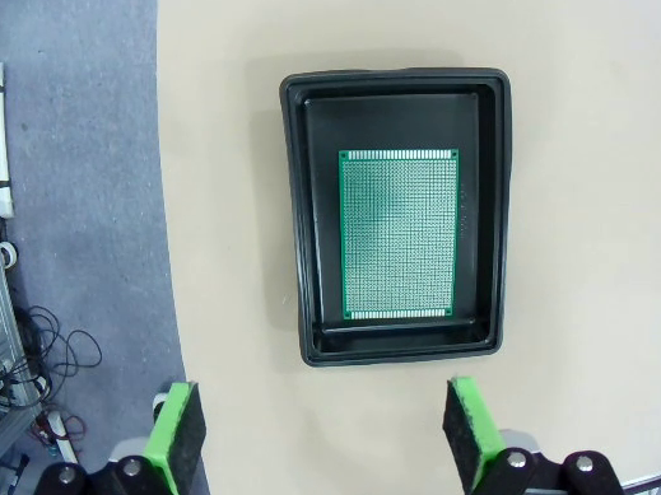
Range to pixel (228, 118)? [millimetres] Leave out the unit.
291
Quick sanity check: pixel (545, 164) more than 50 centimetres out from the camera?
no
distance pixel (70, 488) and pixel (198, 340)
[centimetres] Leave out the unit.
26.5
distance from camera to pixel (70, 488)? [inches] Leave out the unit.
3.1
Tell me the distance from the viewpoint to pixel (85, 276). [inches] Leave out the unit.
49.7
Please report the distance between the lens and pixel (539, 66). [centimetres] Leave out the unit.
27.7
